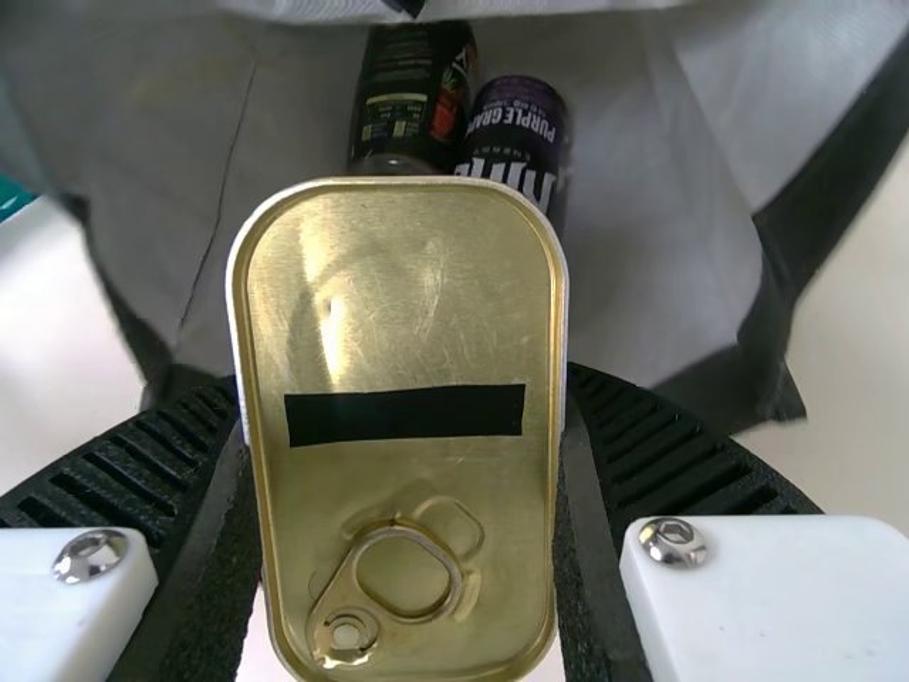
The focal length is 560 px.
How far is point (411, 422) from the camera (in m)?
0.095
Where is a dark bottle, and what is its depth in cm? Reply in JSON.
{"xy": [412, 93], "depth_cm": 30.0}
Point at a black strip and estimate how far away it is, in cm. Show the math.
Position in the image: (404, 414)
Edge pixels: (286, 420), (523, 408)
Span in pixels = √((523 − 286)² + (420 − 408)²) = 237 px
Actual span ≈ 4.0 cm
Distance = focal length × actual span / span in pixels = 560 × 4.0 / 237 = 9.5 cm
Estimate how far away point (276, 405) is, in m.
0.093
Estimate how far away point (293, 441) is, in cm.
9.4
